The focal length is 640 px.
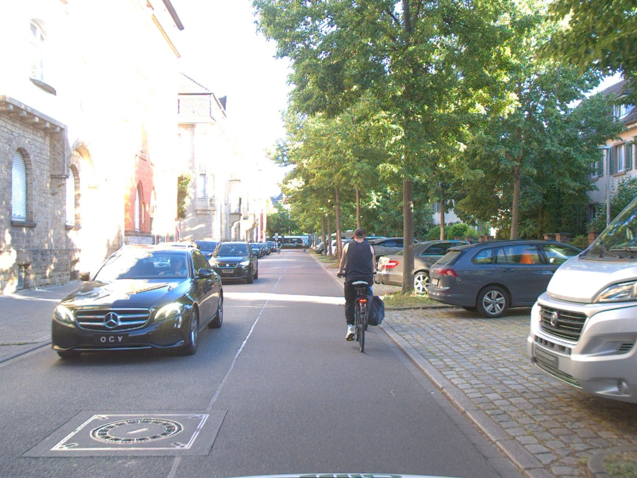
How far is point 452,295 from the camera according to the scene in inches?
502

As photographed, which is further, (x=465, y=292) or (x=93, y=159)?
(x=93, y=159)

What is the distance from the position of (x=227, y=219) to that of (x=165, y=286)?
2352 inches

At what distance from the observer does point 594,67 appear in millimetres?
4885

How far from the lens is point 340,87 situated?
15.7 metres

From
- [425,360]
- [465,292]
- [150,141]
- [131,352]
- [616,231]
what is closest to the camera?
[616,231]

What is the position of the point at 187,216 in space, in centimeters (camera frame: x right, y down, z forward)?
(-1200, -192, 5872)

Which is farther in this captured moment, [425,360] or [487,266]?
[487,266]

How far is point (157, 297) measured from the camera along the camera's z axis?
8577mm

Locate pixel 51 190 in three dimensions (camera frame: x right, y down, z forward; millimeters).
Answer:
(-8563, -1496, 20626)

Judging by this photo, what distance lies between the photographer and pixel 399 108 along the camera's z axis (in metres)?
14.3

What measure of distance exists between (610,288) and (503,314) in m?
7.65

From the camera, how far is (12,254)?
58.0ft

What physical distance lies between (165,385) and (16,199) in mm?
13875

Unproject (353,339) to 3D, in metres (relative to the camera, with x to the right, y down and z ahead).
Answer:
(0.51, 1.39, 9.34)

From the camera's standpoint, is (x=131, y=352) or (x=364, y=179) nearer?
(x=131, y=352)

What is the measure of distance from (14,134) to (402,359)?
1407 cm

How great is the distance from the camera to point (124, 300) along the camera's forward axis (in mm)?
8430

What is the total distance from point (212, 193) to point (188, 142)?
16.2ft

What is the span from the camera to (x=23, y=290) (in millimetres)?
18774

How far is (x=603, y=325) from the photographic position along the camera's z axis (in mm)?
4969

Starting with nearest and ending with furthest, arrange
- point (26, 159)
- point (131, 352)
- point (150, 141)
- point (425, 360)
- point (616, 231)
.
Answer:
point (616, 231) < point (425, 360) < point (131, 352) < point (26, 159) < point (150, 141)

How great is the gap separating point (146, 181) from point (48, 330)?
21549 mm
